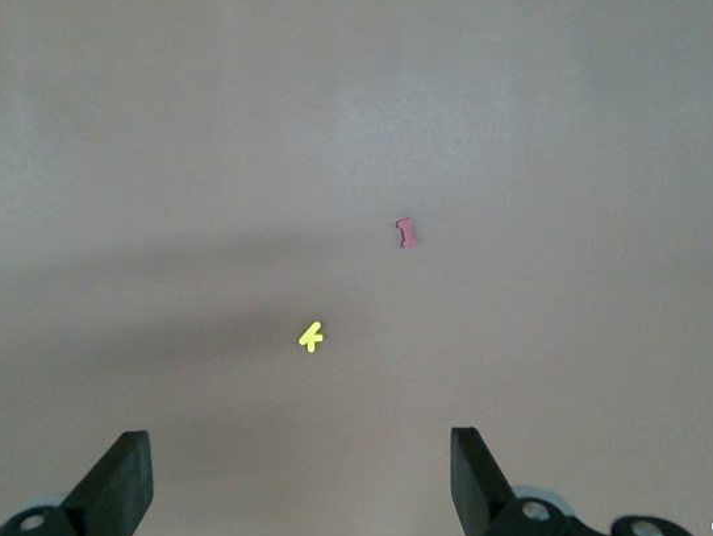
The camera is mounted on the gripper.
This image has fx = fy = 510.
<question>What's the distance from my viewpoint to pixel (576, 0)?</question>
<answer>Approx. 0.553 m</answer>
<question>What's the camera depth reading for pixel (674, 217)?</question>
<answer>Approx. 0.601 m</answer>
<question>Say the depth of pixel (150, 169).</question>
<answer>Approx. 0.558 m</answer>
<question>What depth would a depth sensor at the camera report for pixel (504, 182)?</question>
<answer>Approx. 0.583 m</answer>
<question>From the camera's point of view, is pixel (83, 0) more than 0.8 m away? Reply YES or NO.</question>
<answer>NO</answer>
<question>i need the depth for pixel (241, 12)</question>
<answer>Approx. 0.535 m</answer>
